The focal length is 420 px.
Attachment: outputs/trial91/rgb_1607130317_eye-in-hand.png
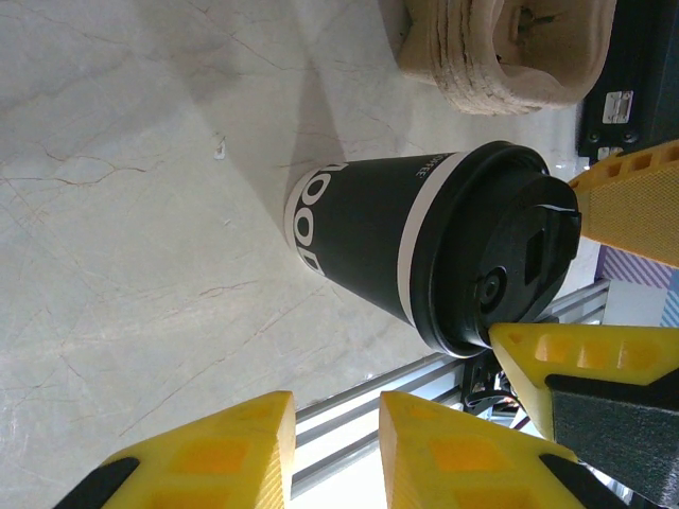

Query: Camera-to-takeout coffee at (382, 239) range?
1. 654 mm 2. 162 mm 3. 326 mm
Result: 2. 162 mm
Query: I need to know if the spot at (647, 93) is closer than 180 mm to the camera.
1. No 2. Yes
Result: 1. No
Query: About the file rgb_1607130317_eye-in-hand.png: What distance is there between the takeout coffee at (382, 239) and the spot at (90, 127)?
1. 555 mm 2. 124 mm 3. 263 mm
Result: 2. 124 mm
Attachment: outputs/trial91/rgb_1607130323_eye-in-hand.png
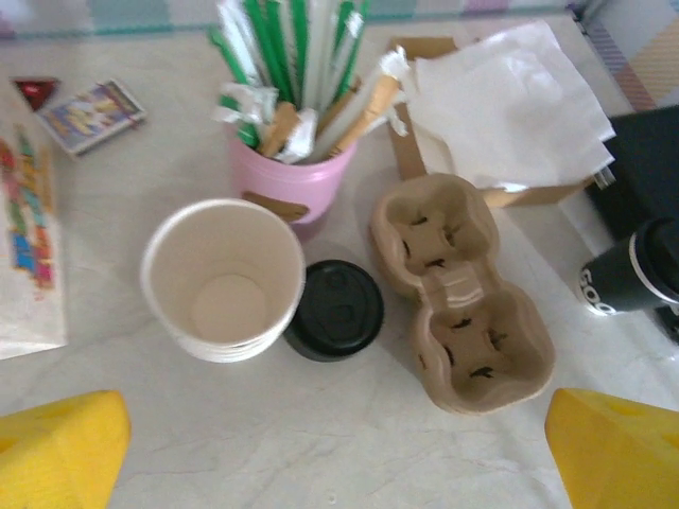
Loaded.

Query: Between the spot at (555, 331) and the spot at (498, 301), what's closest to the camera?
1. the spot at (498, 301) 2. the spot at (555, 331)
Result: 1. the spot at (498, 301)
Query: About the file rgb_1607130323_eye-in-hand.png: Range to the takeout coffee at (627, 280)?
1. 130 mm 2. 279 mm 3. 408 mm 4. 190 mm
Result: 3. 408 mm
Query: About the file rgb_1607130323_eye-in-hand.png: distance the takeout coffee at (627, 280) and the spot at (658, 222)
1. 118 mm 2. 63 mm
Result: 2. 63 mm
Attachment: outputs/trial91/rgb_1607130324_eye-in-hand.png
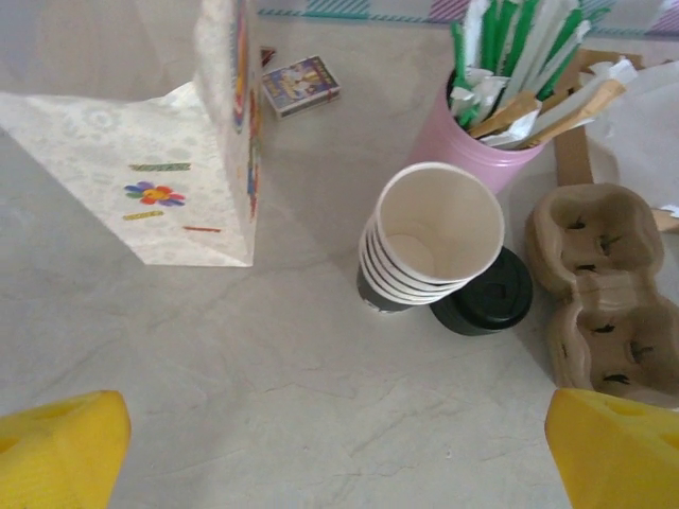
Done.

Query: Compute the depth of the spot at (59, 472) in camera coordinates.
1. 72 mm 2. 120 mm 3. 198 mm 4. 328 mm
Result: 1. 72 mm
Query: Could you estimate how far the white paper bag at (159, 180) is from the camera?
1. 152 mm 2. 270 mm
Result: 2. 270 mm
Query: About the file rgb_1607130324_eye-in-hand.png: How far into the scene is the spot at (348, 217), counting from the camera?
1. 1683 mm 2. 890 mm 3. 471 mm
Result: 3. 471 mm
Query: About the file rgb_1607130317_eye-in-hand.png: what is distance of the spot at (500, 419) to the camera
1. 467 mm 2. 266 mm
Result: 1. 467 mm
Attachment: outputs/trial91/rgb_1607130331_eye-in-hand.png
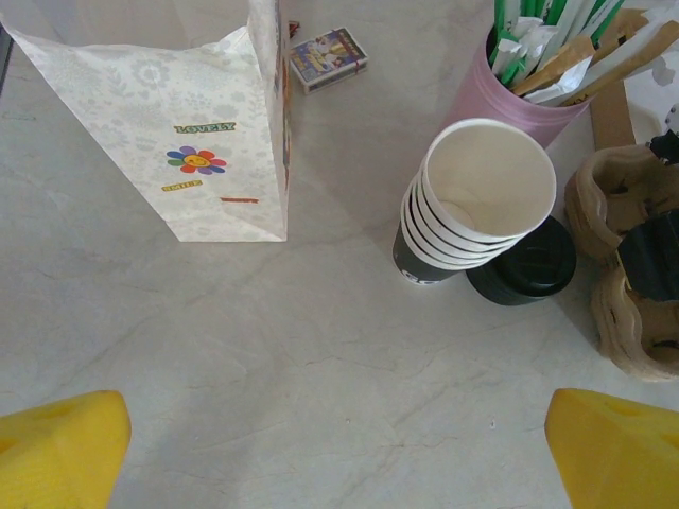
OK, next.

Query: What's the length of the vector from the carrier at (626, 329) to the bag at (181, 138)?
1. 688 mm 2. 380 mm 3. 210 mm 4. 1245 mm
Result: 2. 380 mm
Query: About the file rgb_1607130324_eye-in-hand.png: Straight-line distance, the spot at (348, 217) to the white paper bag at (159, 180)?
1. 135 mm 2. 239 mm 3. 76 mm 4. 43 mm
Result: 2. 239 mm
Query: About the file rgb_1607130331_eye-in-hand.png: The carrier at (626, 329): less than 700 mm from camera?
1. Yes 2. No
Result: 1. Yes
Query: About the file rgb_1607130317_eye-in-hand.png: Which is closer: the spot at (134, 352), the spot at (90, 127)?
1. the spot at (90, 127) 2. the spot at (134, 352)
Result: 1. the spot at (90, 127)
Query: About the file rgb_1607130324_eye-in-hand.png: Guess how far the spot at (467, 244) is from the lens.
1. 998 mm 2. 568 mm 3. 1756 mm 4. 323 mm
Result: 4. 323 mm
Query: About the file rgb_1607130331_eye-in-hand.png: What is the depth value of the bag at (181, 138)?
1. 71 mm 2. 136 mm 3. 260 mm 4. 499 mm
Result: 3. 260 mm
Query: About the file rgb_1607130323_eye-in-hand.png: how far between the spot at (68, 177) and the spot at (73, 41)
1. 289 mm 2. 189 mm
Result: 2. 189 mm
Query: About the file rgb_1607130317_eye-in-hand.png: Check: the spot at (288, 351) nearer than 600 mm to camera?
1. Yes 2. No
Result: 1. Yes
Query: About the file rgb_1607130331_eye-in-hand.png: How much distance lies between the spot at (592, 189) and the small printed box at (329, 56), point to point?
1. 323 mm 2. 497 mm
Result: 1. 323 mm
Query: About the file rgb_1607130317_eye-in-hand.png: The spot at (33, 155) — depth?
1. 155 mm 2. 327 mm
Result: 1. 155 mm
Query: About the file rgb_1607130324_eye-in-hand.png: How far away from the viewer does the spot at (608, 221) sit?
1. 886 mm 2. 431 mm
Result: 2. 431 mm
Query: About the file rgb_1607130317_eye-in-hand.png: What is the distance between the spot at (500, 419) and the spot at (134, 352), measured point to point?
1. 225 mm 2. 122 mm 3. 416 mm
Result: 3. 416 mm
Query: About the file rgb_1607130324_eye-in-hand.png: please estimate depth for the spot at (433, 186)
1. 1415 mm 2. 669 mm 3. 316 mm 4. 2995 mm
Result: 3. 316 mm
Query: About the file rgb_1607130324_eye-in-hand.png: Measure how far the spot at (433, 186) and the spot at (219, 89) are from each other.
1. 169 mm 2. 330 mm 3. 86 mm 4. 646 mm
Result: 1. 169 mm
